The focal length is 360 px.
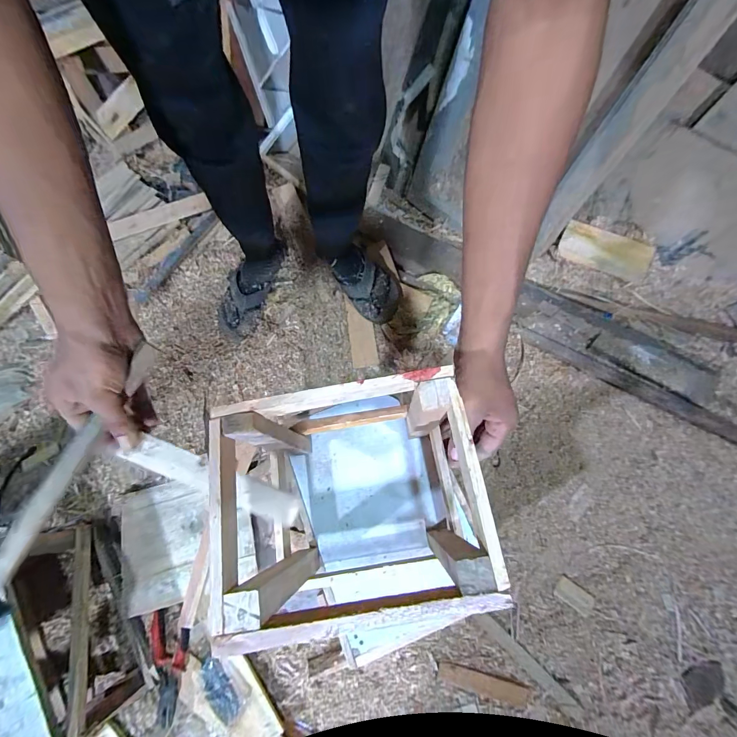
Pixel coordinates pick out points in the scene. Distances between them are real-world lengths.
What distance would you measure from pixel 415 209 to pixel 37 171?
31.19 inches

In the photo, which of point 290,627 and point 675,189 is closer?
point 290,627

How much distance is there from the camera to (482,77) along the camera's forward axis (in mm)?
268

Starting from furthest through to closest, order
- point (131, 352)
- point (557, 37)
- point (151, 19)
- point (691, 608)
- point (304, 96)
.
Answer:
point (691, 608) > point (304, 96) > point (151, 19) > point (131, 352) > point (557, 37)

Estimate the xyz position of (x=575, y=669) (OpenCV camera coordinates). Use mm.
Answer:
(360, 522, 626)

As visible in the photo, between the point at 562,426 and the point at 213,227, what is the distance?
0.950 meters

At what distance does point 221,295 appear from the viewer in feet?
2.897

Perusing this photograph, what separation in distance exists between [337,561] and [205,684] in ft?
1.377

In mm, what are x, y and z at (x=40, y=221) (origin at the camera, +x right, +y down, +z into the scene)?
(-249, -111, 274)

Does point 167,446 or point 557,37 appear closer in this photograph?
point 557,37

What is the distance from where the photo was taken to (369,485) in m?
0.455

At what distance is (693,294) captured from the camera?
81.2 centimetres

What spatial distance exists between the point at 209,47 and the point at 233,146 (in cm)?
12.2

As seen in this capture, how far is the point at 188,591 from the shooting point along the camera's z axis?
0.644 metres

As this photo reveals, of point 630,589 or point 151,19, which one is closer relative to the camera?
point 151,19

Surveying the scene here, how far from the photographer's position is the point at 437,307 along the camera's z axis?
824 mm

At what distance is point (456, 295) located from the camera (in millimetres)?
841

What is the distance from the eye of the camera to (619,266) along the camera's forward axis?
0.857 m

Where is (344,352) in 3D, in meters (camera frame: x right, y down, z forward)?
(-0.055, -0.035, 0.819)

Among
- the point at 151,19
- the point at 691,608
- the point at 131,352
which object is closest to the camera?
the point at 131,352

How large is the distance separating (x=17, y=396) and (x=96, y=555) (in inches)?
16.03

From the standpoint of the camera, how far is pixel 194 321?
867mm

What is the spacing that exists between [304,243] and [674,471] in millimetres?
944
